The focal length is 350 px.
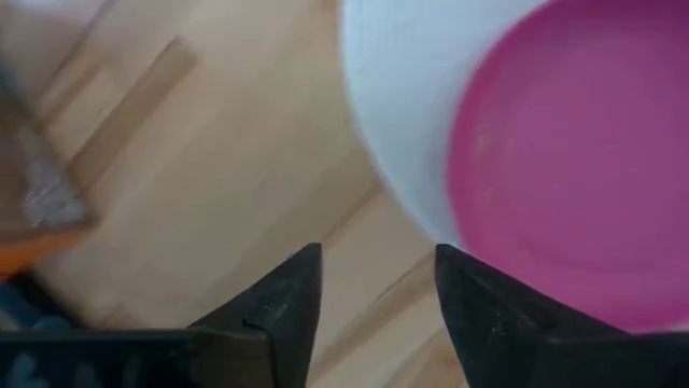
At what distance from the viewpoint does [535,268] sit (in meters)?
0.216

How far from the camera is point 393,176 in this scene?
0.227 metres

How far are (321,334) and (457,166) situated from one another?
0.147 meters

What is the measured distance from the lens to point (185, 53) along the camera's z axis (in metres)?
0.231

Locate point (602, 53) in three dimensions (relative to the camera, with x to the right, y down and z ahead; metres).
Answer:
(0.148, -0.084, 0.200)

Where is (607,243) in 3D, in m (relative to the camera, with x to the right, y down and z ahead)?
(0.163, 0.028, 0.216)

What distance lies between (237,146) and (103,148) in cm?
9.7

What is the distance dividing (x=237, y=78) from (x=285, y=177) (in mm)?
73

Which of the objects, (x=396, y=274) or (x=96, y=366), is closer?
(x=96, y=366)

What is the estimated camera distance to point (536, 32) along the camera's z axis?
0.192 meters

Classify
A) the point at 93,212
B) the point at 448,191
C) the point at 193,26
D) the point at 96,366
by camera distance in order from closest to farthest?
the point at 96,366 < the point at 448,191 < the point at 193,26 < the point at 93,212

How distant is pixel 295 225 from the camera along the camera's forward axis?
0.238 m

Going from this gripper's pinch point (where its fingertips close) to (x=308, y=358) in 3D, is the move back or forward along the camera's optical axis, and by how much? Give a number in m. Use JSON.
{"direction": "back", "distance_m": 0.021}

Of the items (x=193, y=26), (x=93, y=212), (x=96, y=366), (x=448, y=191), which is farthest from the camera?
(x=93, y=212)

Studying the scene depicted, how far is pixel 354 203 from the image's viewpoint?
23.3 centimetres

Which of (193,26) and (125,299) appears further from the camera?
(125,299)

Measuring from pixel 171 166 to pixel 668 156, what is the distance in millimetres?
315

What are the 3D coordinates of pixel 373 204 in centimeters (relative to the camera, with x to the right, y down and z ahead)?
(1.7, 0.4, 23.2)

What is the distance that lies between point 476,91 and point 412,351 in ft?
0.575

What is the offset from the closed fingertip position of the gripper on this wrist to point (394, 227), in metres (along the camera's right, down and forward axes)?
(0.021, 0.001, 0.123)

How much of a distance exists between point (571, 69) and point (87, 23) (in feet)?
1.025

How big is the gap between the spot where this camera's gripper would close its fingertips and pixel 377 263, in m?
0.129

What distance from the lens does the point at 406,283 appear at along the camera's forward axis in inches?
9.29

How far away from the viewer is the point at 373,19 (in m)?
0.217

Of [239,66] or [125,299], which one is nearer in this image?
[239,66]

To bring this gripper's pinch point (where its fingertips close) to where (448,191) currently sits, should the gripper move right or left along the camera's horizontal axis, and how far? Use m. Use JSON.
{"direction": "right", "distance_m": 0.047}

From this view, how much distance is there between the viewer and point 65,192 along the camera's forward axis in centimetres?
24.2
